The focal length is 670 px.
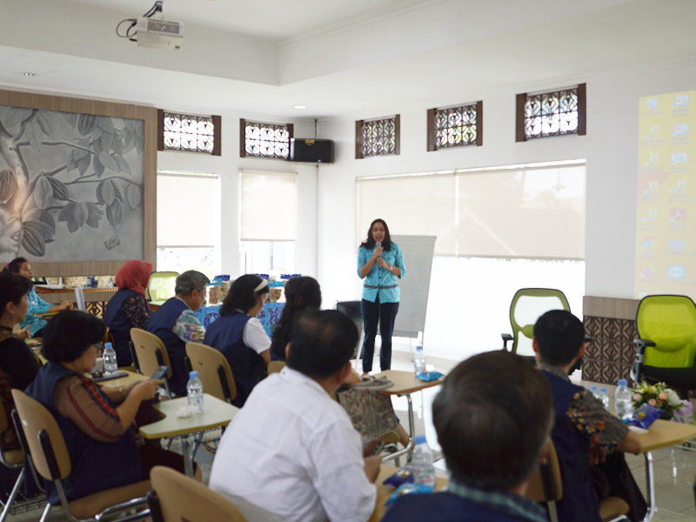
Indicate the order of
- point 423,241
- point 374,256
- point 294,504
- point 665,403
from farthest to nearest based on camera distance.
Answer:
1. point 423,241
2. point 374,256
3. point 665,403
4. point 294,504

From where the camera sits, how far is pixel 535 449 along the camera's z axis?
114 centimetres

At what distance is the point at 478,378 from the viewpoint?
3.82ft

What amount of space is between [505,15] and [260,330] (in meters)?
3.20

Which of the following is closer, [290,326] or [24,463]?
[24,463]

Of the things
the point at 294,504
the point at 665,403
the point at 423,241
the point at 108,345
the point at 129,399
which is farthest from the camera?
the point at 423,241

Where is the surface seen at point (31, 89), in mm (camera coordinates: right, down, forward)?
(-3544, -1926, 7461)

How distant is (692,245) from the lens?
591 centimetres

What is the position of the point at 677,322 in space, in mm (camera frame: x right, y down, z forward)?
(2749, 512, 5559)

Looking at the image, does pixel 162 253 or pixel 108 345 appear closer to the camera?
pixel 108 345

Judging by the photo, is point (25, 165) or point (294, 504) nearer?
point (294, 504)

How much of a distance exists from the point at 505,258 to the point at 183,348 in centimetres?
434

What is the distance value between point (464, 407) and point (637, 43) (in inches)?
208

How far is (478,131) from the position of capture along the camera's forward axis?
7.70 meters

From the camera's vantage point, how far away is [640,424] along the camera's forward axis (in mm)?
2873

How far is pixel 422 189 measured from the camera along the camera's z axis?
8.37 metres

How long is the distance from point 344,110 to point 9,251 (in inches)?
176

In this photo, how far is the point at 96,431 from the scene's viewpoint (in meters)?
2.54

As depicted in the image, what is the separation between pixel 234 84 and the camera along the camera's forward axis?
7.34 m

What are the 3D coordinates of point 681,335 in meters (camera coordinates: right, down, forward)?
(2.77, 0.62, 5.52)

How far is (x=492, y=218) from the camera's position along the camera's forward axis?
7613 mm

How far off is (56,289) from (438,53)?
15.8ft

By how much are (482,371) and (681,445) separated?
4344mm
